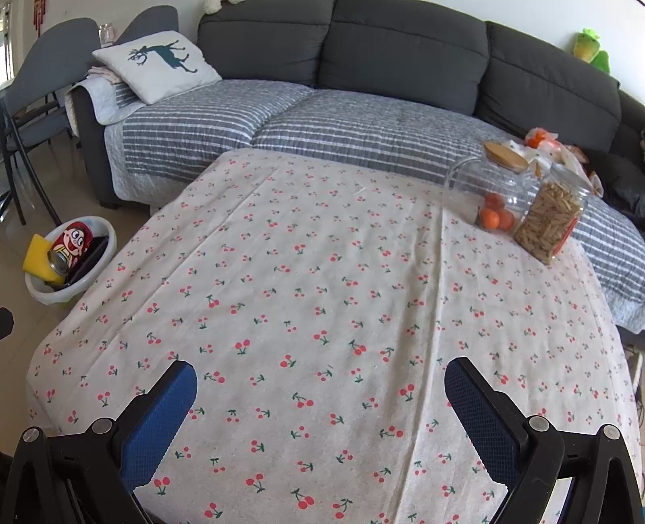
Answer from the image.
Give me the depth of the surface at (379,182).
0.492 m.
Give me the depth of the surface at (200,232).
0.355 m.
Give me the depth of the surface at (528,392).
0.219 m.
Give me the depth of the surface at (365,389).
0.229 m.
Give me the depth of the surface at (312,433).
0.198 m.
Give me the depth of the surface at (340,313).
0.289 m.
